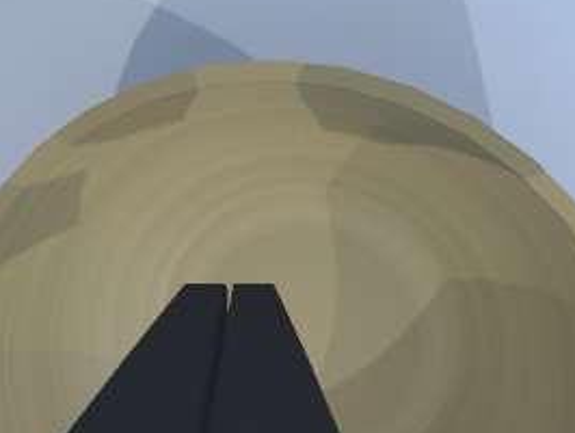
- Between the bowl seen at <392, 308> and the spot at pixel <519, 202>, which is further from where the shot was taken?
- The bowl seen at <392, 308>
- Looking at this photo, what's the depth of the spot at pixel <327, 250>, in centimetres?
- About 15.2cm
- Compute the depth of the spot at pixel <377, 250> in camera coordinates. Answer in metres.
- About 0.150m
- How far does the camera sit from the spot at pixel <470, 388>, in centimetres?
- About 15.2cm
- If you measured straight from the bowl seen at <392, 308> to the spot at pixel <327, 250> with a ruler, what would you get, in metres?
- About 0.018m
